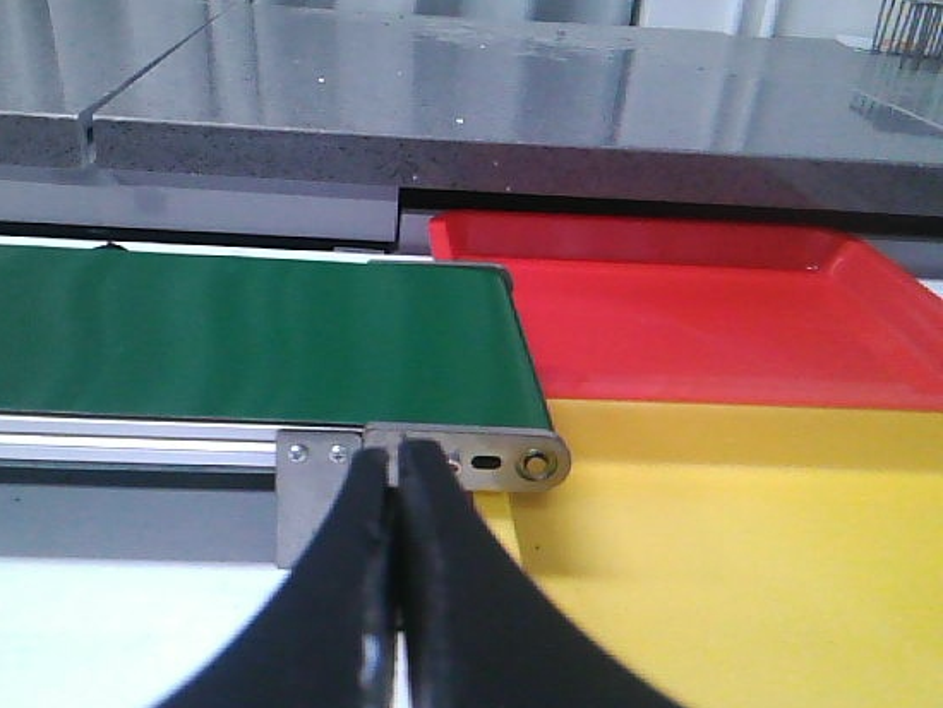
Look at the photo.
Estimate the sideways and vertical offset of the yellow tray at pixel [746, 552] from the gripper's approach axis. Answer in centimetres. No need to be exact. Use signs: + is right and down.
[15, 17]
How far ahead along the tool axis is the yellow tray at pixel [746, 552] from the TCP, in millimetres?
205
